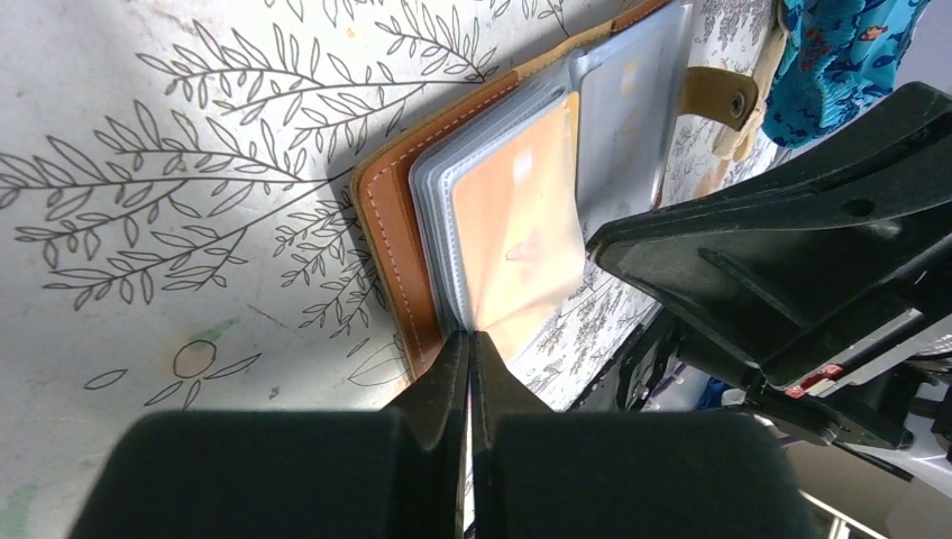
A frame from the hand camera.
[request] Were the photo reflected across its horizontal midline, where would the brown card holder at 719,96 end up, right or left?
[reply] right
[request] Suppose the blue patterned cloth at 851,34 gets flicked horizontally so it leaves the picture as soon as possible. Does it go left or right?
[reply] right
